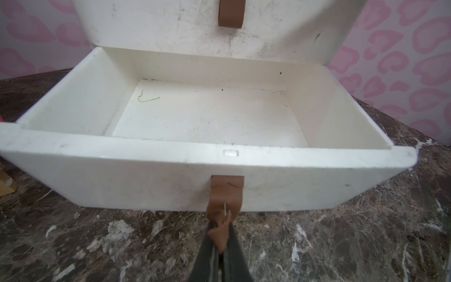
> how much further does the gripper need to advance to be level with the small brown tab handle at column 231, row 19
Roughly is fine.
Only counting the approach direction, the small brown tab handle at column 231, row 19 is forward of the fingertip plane by 10 cm.
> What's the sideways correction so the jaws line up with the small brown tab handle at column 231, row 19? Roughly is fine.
The horizontal offset in the image from the tool tip to the small brown tab handle at column 231, row 19 is 1 cm right.
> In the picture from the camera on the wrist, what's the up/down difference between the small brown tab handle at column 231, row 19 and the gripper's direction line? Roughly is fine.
From the hand camera's perspective, the small brown tab handle at column 231, row 19 is offset from the gripper centerline by 11 cm up.
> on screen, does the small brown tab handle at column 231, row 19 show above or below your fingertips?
The small brown tab handle at column 231, row 19 appears above the fingertips in the photo.
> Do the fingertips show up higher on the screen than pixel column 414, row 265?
Yes.
